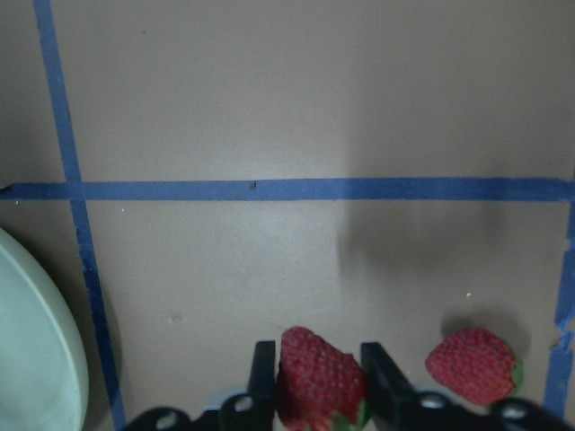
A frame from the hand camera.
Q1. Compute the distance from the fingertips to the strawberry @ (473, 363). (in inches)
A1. 2.5 inches

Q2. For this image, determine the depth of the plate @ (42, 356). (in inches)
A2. 9.8 inches

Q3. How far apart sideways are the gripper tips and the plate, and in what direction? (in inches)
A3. Left by 6.3 inches

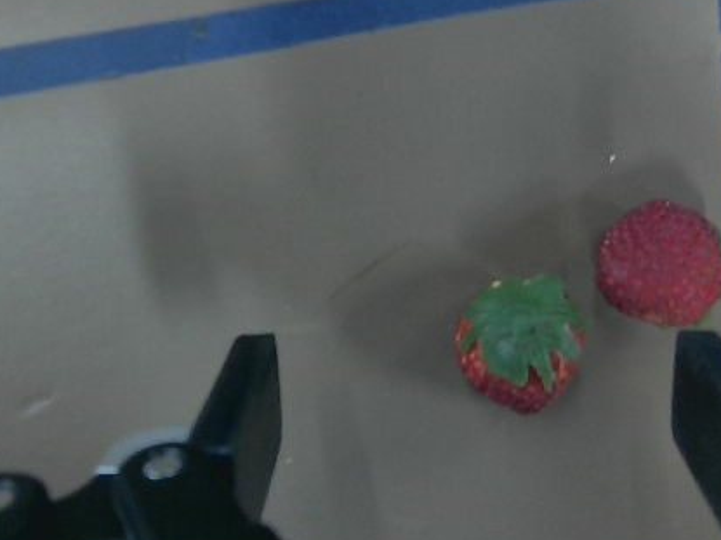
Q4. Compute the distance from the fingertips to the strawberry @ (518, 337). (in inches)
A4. 1.1 inches

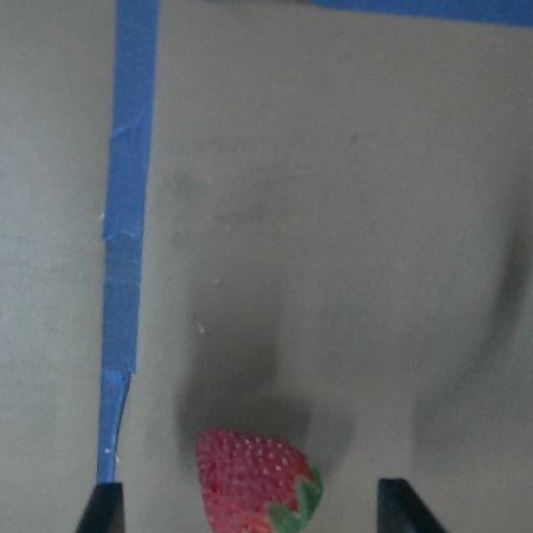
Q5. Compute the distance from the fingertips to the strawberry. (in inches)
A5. 0.3 inches

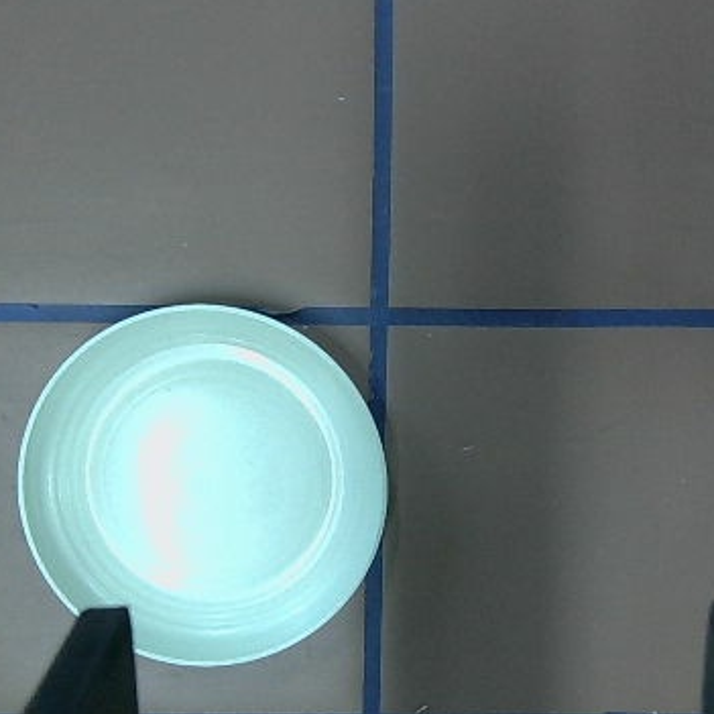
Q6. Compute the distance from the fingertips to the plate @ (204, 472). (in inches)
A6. 14.8 inches

